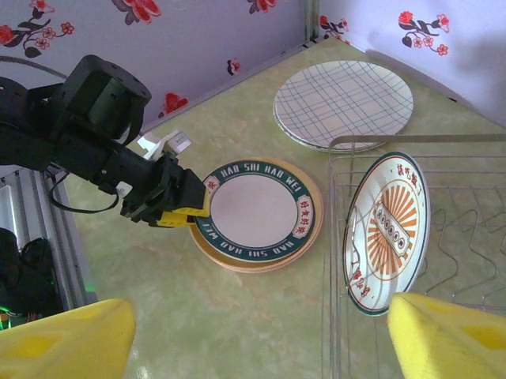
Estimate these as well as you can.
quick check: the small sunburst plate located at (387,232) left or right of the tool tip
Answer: right
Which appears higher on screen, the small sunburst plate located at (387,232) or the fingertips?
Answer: the small sunburst plate located at (387,232)
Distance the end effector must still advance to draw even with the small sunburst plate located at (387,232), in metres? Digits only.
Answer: 0.222
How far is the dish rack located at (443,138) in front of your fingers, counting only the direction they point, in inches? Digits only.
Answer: 12.5
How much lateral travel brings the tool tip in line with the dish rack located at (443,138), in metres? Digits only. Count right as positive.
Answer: 0.241
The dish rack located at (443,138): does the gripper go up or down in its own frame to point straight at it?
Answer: down
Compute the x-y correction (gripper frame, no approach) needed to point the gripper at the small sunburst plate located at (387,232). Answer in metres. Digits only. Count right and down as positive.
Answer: 0.146, 0.114
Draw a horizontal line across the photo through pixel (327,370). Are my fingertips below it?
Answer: no
